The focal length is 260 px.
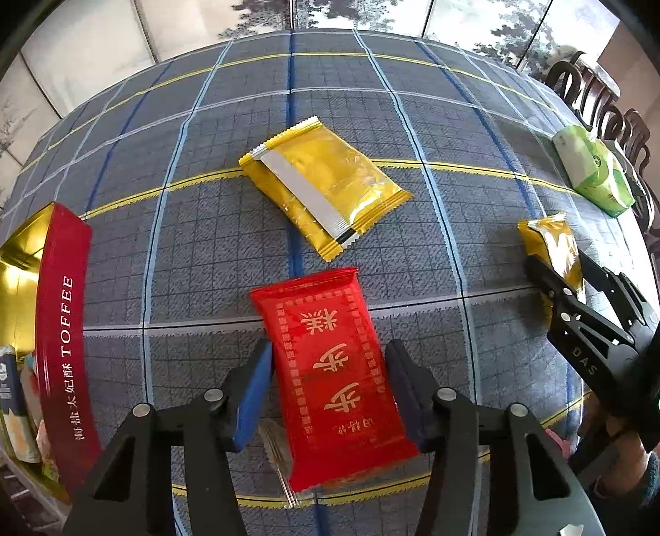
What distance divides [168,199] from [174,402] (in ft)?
0.47

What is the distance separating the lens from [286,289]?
13.4 cm

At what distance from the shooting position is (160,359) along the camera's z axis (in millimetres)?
126

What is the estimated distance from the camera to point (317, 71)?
0.23 meters

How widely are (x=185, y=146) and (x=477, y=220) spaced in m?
0.25

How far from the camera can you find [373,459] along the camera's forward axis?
0.09 meters

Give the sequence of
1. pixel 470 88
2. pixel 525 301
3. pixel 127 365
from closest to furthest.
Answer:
pixel 127 365 → pixel 525 301 → pixel 470 88

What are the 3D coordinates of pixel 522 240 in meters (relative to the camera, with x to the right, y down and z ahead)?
(0.155, -0.024, 0.164)

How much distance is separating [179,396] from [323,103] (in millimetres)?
258

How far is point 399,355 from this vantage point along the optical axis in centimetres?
10.0

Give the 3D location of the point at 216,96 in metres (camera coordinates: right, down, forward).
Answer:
(-0.120, -0.184, 0.211)

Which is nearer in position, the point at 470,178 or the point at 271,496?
the point at 271,496

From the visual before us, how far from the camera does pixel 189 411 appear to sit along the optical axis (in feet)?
0.21

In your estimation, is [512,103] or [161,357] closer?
[161,357]

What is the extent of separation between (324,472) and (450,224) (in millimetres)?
168

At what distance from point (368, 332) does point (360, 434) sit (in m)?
0.05

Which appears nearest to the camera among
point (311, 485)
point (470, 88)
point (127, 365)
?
point (311, 485)

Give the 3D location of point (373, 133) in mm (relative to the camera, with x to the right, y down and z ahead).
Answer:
(36, -112, 192)

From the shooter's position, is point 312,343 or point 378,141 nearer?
point 312,343

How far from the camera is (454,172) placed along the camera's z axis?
7.22 inches

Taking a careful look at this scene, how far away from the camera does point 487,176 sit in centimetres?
18.6

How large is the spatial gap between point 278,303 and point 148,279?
0.319 ft

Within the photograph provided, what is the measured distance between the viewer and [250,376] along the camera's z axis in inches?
3.39
